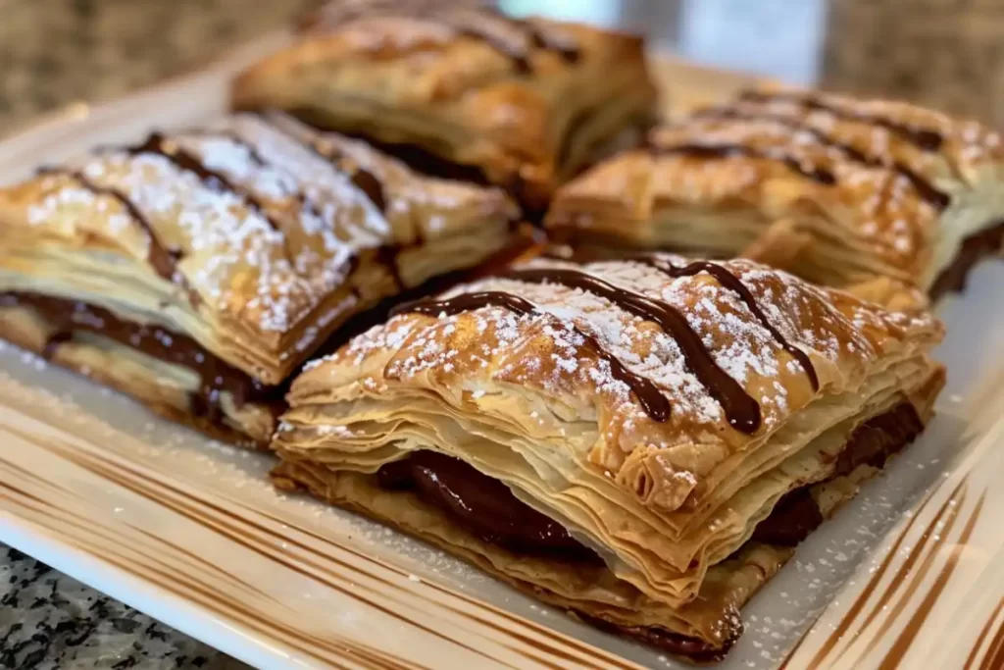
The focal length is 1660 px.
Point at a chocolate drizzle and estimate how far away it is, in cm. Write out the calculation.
Pixel: (527, 307)
Endpoints: (401, 305), (668, 402)
Span in the image = sqrt((668 - 401)^2 + (402 - 305)^2) = 284 px
Real span: about 5.0 cm
Depth = focal length * real span / span in the image = 1660 * 5.0 / 284 = 29.2 cm
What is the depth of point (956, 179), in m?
0.366
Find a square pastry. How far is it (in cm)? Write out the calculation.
Pixel: (615, 431)
Endpoints: (278, 446), (926, 416)
Span in the image = sqrt((926 - 278)^2 + (446 - 416)^2) = 649 px
Real span: about 10.9 cm
Depth = focal length * real span / span in the image = 1660 * 10.9 / 649 = 27.9 cm
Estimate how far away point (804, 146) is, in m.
0.365
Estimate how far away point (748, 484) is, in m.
0.274
